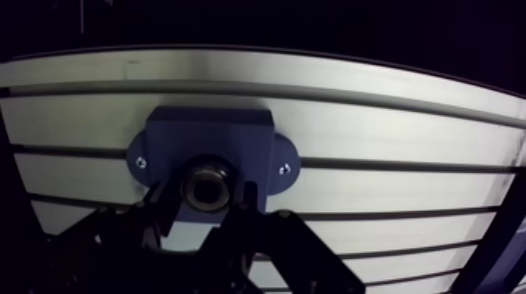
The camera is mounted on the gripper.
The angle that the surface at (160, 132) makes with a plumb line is 89 deg.
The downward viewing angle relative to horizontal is 63 deg.
